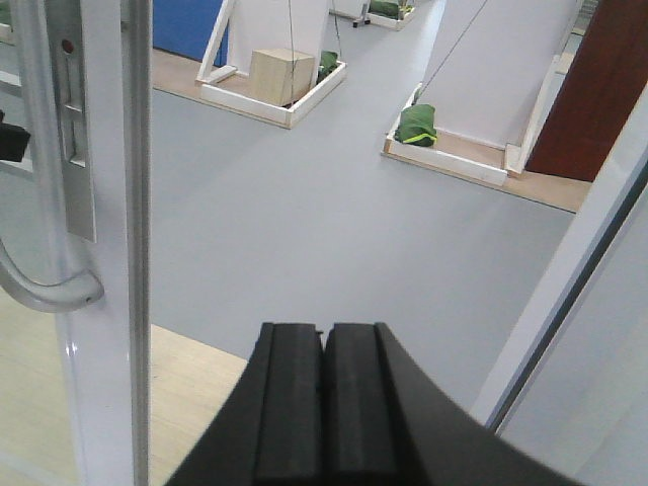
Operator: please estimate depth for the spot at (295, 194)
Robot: 2.077 m
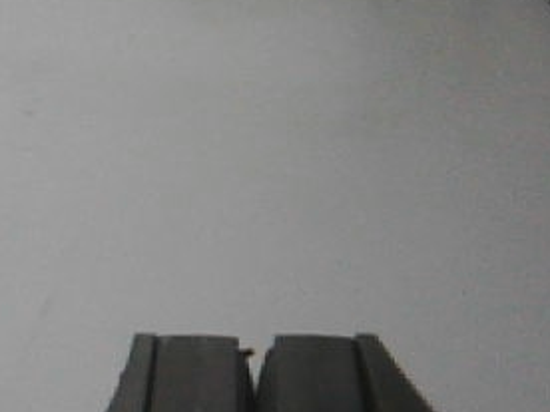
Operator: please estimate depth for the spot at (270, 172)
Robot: 2.137 m
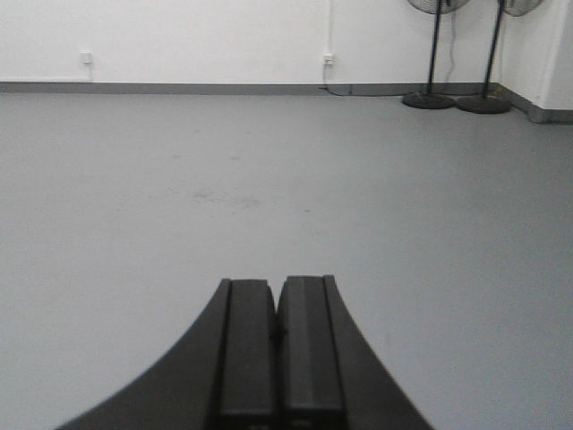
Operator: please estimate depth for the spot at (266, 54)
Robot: 3.518 m
